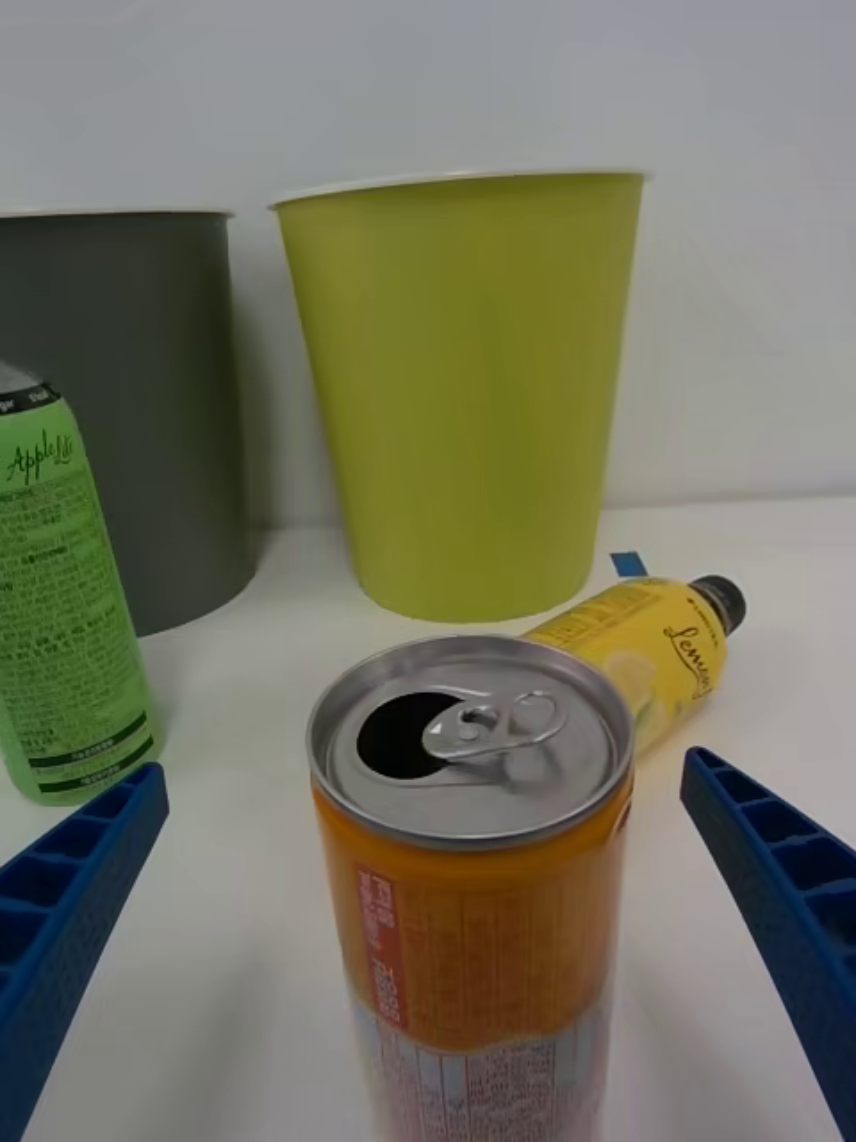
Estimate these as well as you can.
Wiping the photo from its right edge toward its left edge, which gets reached sooner, the yellow bottle near (635, 653) or the green bottle near (61, 609)?
the yellow bottle
Should someone behind the camera, looking the same way, grab the green bottle near (61, 609) with their left or right hand to avoid reaching across their body?
left
Suppose I mirror this picture across its horizontal axis. Would the gray bin near (125, 413) then appear on the left or right?
left
Does the yellow bottle near (635, 653) come after or before the image centre in a right-to-left scan?
before
